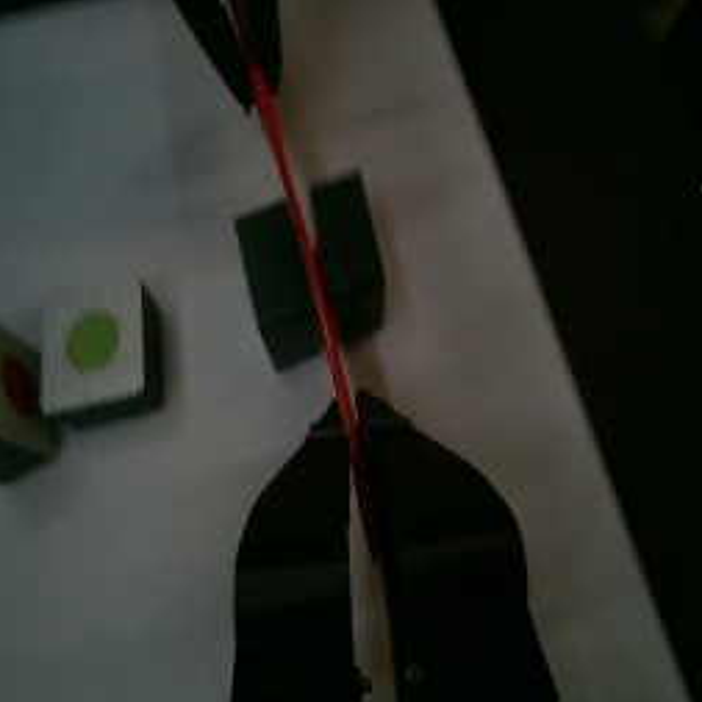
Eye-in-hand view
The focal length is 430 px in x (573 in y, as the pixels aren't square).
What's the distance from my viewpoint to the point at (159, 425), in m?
About 0.184 metres from the camera.

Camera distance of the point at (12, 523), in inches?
The camera is 6.9 inches from the point at (12, 523).

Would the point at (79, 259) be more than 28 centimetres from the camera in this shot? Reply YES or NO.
NO.

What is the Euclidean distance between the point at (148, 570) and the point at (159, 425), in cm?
It comes to 4.4 centimetres.

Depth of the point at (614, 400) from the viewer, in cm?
Its depth is about 18.4 centimetres.

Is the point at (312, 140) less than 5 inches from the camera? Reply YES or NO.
NO.

